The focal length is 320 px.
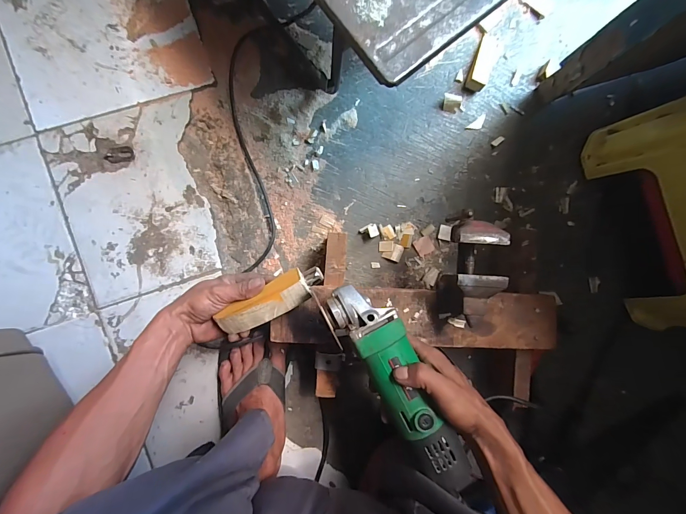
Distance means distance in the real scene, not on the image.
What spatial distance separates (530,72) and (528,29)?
7.7cm

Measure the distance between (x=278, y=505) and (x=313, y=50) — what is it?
0.655m

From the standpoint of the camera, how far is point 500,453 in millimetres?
344

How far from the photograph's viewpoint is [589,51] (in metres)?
0.469

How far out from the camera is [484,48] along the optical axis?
0.571 m

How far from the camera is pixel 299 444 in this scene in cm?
54.5

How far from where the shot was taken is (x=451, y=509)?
304 mm

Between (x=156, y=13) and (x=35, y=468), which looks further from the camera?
(x=156, y=13)

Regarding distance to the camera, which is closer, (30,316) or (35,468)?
(35,468)

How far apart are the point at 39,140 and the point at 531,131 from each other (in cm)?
82.5

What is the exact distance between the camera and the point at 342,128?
0.562 metres

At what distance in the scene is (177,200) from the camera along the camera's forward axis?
53.3 centimetres

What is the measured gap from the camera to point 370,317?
0.368 metres

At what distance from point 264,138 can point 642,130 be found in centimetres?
59.4

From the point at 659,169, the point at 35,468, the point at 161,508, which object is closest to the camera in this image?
the point at 161,508

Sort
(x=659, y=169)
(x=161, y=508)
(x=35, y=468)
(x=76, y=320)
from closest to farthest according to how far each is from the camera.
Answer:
(x=161, y=508), (x=35, y=468), (x=659, y=169), (x=76, y=320)

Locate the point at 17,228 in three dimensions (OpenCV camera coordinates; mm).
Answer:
(-508, -44, 504)

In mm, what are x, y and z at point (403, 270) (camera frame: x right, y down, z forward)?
(106, 24, 568)

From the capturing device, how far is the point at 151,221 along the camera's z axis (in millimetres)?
529

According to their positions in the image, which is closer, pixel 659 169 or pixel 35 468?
pixel 35 468

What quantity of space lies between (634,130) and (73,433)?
0.824 m

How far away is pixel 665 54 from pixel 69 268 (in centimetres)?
101.4

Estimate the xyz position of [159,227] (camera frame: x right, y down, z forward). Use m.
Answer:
(-0.301, -0.049, 0.530)
